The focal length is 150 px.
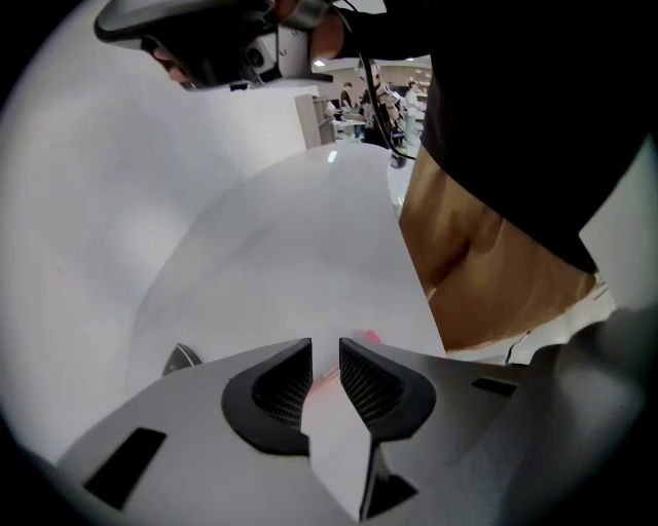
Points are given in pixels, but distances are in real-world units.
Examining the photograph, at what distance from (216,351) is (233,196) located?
20.28 inches

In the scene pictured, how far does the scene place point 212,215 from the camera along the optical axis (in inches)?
17.14

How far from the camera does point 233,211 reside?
0.425 metres

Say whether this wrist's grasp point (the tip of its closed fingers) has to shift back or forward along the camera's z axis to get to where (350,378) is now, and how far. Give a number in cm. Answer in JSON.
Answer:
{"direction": "back", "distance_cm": 2.2}

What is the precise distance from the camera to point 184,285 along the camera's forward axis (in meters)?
0.283

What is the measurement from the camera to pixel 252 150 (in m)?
0.573

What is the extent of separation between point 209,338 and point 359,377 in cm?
26.5

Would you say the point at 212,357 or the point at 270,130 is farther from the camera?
the point at 270,130

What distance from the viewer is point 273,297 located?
0.239 m

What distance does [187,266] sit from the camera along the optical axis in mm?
315

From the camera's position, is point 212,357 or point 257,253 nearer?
point 212,357

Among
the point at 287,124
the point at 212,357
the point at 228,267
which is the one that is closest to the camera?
the point at 212,357

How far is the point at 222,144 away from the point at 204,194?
8.50 inches

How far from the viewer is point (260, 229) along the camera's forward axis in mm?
346

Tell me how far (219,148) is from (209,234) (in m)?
0.340

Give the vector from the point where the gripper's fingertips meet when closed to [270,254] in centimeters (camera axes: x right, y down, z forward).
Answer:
(-12.0, -7.3, 18.5)

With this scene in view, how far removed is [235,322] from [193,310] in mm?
117

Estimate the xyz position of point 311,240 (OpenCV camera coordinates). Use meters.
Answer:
(-0.032, -0.045, 0.296)

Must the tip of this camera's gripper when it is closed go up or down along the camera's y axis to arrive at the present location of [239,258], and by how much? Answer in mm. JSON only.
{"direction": "up", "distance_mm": 66}

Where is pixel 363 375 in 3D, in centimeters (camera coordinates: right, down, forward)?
(2.0, 6.3, 7.5)

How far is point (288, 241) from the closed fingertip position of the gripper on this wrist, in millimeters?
236

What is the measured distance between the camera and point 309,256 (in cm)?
27.6

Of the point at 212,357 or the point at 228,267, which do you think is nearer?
the point at 212,357

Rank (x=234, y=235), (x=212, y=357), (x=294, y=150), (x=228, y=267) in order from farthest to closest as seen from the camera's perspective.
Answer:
(x=294, y=150) > (x=234, y=235) > (x=228, y=267) > (x=212, y=357)

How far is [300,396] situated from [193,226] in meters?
0.536

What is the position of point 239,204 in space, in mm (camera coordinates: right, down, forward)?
(-286, -192, 443)

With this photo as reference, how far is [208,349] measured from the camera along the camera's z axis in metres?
0.202
